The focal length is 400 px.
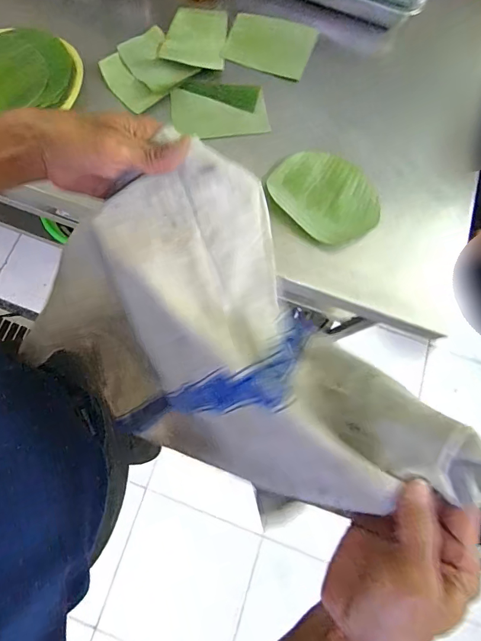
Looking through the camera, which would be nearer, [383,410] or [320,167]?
[383,410]

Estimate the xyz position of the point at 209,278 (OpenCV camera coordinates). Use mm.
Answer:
(-24, -32, 293)

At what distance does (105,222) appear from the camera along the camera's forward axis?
27.3 centimetres

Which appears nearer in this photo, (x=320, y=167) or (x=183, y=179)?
(x=183, y=179)

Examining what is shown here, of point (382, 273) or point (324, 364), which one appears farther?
point (382, 273)

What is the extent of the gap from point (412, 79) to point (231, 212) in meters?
0.755

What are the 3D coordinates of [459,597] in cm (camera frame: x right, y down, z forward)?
(12.6, 16.1, 27.9)

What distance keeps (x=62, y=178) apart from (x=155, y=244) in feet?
0.305

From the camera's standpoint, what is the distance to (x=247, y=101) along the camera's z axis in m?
0.731

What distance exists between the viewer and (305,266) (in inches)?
27.02

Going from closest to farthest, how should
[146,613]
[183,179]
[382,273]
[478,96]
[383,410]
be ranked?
[183,179]
[383,410]
[382,273]
[478,96]
[146,613]

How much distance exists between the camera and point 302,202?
70.6 centimetres

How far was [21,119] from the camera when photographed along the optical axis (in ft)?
0.842

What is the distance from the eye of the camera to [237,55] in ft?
2.521

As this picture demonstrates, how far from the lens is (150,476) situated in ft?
4.738

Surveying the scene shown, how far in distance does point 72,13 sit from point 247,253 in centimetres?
92.9

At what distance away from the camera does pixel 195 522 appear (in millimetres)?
1432

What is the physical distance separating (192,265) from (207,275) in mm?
14

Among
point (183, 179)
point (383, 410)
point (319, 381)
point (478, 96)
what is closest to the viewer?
point (183, 179)

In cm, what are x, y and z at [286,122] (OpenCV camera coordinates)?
(8.7, -38.4, 75.1)

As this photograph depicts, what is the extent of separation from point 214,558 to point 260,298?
134.4 cm

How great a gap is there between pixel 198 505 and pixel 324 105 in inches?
50.26

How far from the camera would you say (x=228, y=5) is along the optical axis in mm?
796
